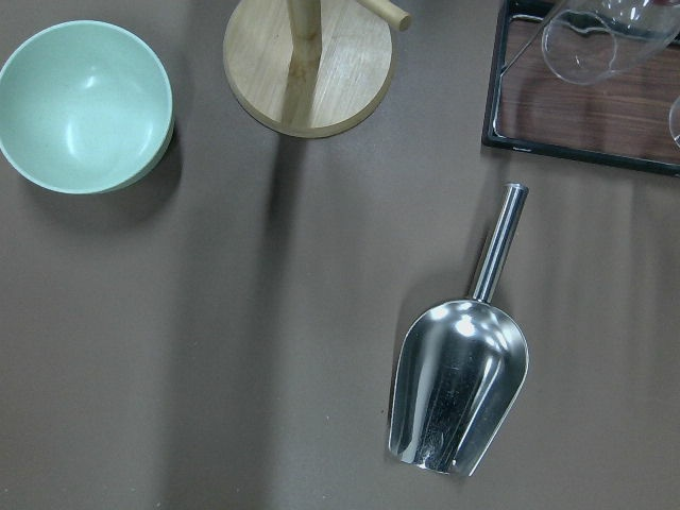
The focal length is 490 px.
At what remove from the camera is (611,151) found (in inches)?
16.83

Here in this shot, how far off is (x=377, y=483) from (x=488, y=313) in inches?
6.60

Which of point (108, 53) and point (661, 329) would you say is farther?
point (661, 329)

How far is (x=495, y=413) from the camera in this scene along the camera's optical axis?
38.2 cm

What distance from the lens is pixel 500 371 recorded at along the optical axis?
37.9 cm

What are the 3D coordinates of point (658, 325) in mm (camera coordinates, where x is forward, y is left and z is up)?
(420, -272, -62)

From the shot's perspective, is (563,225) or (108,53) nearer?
(108,53)

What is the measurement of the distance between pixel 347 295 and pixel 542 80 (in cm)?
25.5

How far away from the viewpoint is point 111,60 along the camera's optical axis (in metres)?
0.399

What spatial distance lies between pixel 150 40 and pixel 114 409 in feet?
1.039

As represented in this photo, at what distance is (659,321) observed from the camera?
1.380ft

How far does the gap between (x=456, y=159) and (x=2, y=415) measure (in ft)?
1.426

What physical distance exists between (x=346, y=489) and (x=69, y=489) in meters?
0.224

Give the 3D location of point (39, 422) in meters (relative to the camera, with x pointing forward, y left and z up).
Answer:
(0.399, 0.246, -0.138)

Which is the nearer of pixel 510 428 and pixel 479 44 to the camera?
pixel 510 428

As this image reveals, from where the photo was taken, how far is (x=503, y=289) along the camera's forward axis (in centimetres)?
42.1

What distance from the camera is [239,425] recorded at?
404mm

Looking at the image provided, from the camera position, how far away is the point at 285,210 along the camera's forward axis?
421mm

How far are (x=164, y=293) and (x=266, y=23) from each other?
0.811ft

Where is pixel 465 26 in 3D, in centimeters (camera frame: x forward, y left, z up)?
(44.0, -11.2, 20.4)

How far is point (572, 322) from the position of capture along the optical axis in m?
0.419
